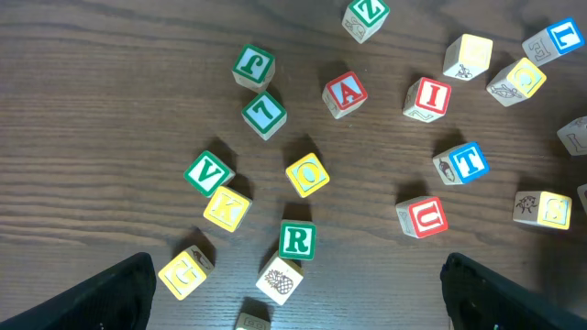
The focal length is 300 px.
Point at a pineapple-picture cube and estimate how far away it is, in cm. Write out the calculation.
Location: (280, 279)
Edges: (267, 294), (292, 261)
Size in pixels = √((292 − 267)² + (294 − 261)²) = 41 px
Physical size ≈ 3.4 cm
Depth = focal length × physical size ÷ size in pixels = 300 × 3.4 ÷ 41 = 24.9 cm
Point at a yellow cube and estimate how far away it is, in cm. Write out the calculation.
Location: (306, 173)
Edges: (298, 160), (317, 190)
Size in pixels = √((317 − 298)² + (190 − 160)²) = 36 px
Physical size ≈ 3.0 cm
Depth = focal length × physical size ÷ size in pixels = 300 × 3.0 ÷ 36 = 25.0 cm
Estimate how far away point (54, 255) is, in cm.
27.1
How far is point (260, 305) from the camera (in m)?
0.276
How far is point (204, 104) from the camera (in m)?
0.291
